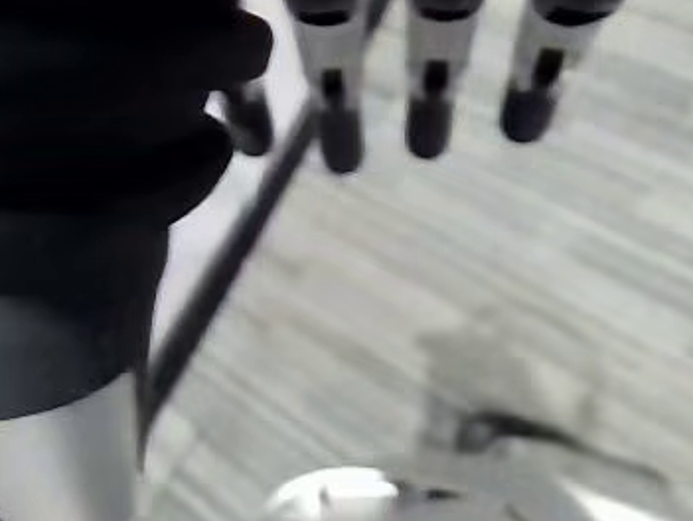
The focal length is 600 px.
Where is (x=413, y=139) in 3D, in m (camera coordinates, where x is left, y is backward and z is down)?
(-0.021, -0.187, -0.038)

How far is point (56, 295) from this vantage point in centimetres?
5.8

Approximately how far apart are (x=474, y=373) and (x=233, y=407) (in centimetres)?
28.6

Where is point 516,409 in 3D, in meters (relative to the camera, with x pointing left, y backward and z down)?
(-0.171, -0.605, 0.150)

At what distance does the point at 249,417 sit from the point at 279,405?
0.131 ft

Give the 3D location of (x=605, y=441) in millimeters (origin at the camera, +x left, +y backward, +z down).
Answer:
(-248, -572, 172)

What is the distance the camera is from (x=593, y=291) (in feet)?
1.957

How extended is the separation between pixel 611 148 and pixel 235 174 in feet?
1.300

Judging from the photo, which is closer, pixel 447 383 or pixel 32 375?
pixel 32 375

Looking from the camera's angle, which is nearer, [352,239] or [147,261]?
[147,261]

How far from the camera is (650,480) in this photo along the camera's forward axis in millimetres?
553

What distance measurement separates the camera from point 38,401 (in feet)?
0.218

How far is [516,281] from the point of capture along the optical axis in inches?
24.67

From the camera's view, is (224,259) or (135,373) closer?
(135,373)

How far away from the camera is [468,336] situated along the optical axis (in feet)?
2.084

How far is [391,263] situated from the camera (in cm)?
68.2

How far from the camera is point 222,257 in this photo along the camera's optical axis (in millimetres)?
689

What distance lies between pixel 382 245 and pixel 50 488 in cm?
61.9

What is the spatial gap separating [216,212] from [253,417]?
244mm

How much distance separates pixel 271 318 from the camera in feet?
2.383

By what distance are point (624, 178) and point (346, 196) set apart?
1.022 feet
